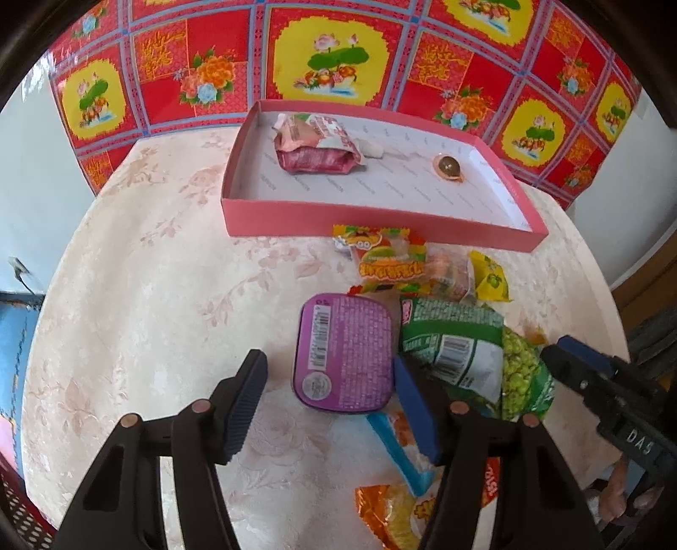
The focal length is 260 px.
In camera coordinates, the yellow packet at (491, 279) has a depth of 15.4 centimetres.
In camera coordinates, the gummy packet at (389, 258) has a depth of 13.8 centimetres.
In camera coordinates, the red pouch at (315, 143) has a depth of 17.4 centimetres.
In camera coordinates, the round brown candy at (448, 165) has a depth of 22.9 centimetres.
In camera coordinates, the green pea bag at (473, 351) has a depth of 10.0 centimetres.
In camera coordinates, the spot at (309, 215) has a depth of 14.8 centimetres.
